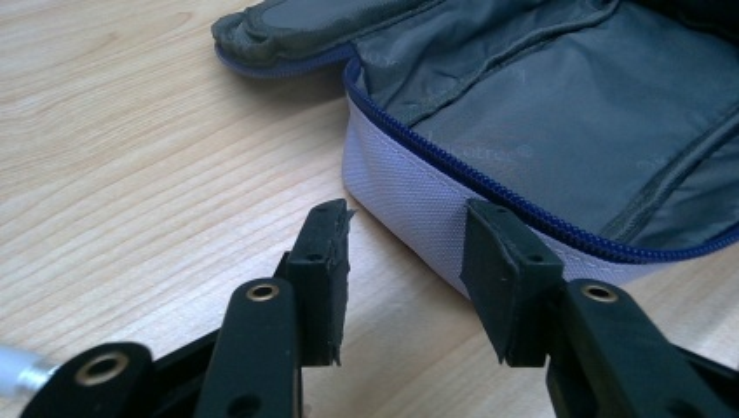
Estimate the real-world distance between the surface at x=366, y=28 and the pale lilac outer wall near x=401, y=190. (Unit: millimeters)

99

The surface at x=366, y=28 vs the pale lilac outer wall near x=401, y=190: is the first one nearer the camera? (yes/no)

no

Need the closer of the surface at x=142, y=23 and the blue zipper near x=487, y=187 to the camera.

blue zipper near x=487, y=187

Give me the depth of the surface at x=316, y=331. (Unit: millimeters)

75

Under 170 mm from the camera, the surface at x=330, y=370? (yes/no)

yes

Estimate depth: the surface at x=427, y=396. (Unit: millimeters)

113

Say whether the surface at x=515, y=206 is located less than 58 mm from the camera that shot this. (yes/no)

no

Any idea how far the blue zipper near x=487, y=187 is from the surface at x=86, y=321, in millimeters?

132

